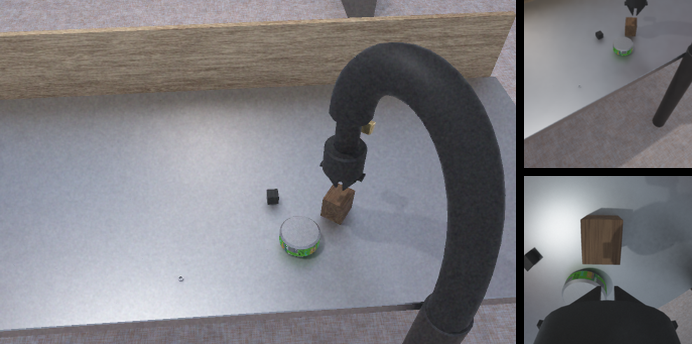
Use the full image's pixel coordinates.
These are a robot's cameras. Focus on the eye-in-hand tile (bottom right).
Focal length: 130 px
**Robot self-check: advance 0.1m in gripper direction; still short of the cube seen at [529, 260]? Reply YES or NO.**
NO.

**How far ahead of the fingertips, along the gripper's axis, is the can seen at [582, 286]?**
73mm.

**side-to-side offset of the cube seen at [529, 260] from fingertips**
Left by 138mm.

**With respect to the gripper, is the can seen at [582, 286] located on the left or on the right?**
Left.

